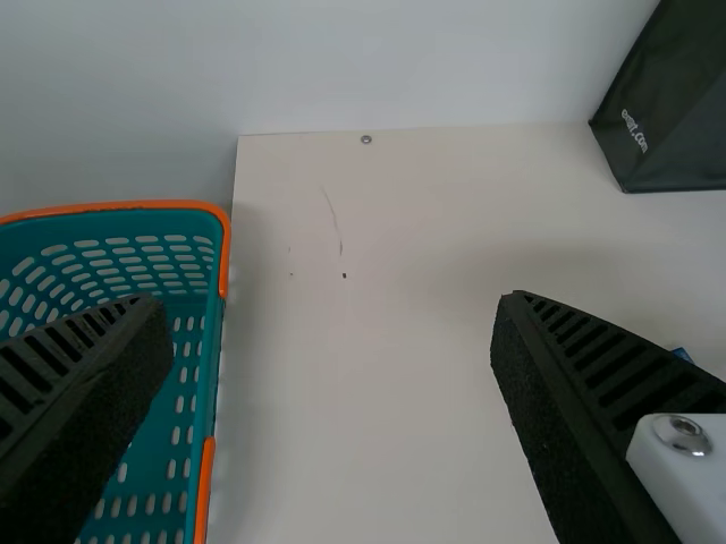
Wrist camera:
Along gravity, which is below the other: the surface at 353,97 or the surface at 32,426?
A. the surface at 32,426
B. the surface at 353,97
B.
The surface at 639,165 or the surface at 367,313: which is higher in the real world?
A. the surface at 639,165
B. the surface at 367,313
A.
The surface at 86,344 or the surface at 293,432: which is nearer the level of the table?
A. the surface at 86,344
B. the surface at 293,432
B.
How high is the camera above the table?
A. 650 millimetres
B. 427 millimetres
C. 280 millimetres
B.
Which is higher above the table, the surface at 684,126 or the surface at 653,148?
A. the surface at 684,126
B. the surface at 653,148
A.
